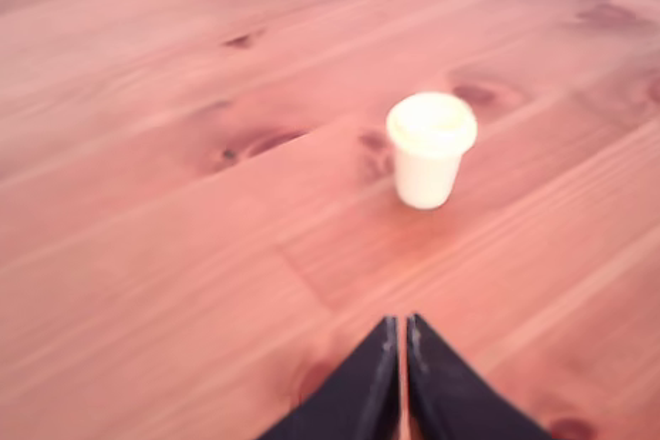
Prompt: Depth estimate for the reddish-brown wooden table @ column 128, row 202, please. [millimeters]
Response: 278mm

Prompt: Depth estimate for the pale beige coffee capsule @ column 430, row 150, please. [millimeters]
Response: 253mm

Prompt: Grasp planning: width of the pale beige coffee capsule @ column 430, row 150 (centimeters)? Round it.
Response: 3cm

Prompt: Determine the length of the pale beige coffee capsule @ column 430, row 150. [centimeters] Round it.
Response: 5cm

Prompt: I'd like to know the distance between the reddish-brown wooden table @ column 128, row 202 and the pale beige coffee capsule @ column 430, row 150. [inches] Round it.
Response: 5in

